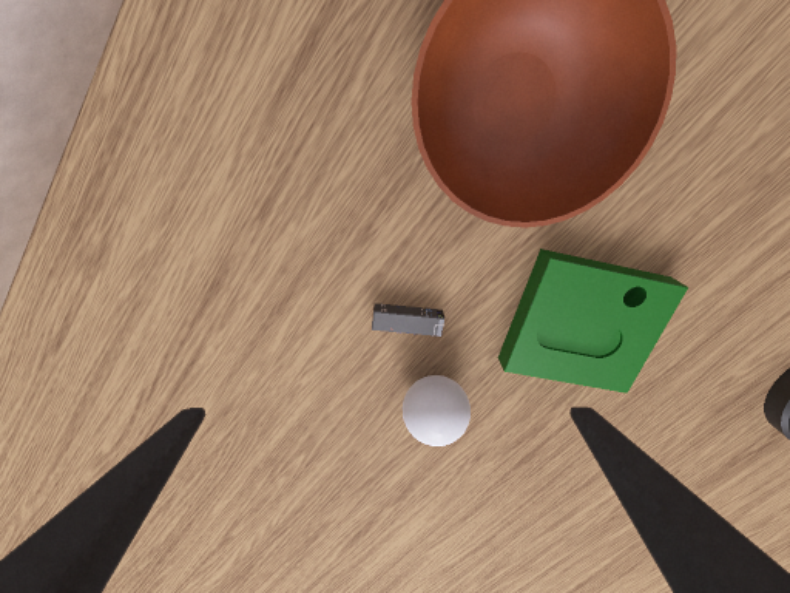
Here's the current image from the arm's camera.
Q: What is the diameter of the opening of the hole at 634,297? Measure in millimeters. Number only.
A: 16
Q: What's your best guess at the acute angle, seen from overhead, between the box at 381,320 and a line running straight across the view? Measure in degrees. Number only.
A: 7
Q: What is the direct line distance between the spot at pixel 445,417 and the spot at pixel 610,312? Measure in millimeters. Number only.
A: 137
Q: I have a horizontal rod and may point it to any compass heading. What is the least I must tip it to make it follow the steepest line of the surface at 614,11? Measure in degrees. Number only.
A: 63
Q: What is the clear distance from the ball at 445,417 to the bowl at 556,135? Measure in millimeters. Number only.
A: 128
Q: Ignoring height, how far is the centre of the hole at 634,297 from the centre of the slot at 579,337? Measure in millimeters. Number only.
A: 45
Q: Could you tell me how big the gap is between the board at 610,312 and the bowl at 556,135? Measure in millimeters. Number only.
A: 41
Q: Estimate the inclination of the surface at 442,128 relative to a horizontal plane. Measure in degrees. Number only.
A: 49
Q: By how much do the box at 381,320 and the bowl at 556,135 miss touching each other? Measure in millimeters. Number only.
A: 86
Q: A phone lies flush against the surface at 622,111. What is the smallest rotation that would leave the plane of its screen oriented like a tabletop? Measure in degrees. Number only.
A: 62
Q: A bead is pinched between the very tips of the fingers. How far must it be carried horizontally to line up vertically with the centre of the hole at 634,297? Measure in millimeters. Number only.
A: 175
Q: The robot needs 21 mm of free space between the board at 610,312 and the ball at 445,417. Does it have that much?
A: Yes
